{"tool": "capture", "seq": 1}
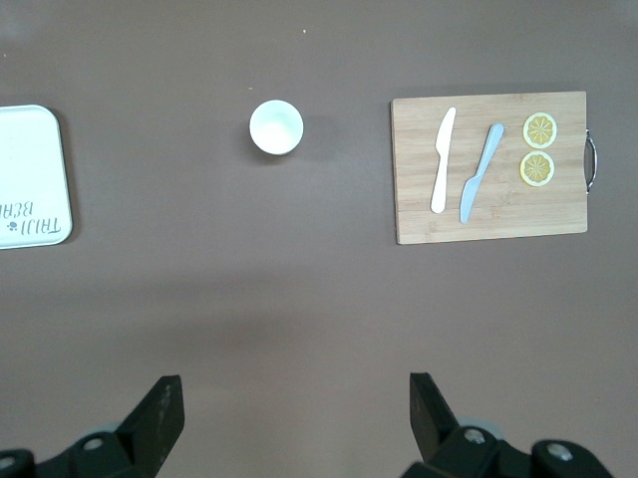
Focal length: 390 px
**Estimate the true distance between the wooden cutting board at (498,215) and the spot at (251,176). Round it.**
~42 cm

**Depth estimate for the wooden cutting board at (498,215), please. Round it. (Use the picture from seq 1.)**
~65 cm

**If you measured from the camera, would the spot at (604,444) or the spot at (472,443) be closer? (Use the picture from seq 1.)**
the spot at (472,443)

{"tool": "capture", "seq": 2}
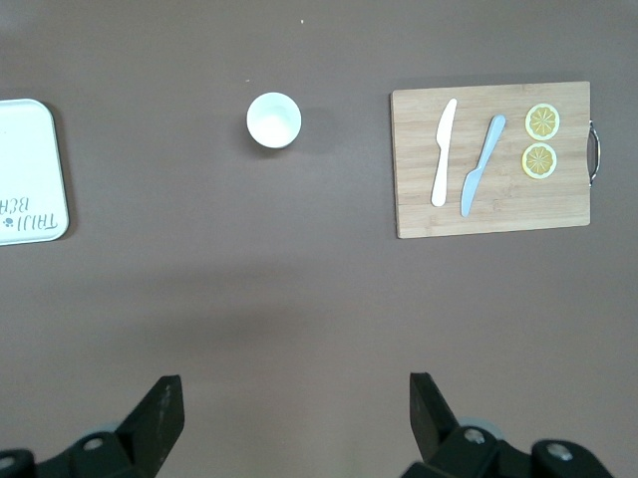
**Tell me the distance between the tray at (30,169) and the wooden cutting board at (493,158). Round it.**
~75 cm

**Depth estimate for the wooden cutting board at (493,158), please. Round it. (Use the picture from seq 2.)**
~63 cm

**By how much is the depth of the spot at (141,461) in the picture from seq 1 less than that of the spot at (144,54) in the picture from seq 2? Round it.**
49 cm

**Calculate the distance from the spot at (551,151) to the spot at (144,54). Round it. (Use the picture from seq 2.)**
~68 cm

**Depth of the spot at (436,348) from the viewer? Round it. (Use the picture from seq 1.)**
~67 cm

